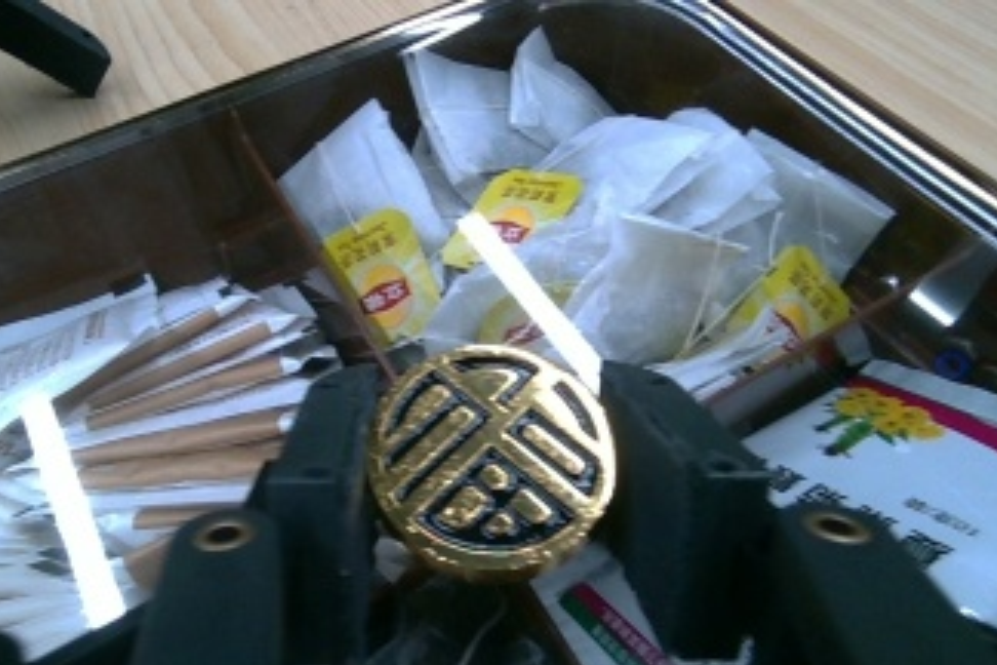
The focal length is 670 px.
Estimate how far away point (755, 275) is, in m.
0.155
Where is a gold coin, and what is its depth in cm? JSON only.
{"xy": [490, 463], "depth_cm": 8.6}
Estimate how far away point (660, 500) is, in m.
0.077
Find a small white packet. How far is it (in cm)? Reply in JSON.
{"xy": [558, 106], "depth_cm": 18.6}
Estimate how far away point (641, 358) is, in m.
0.148
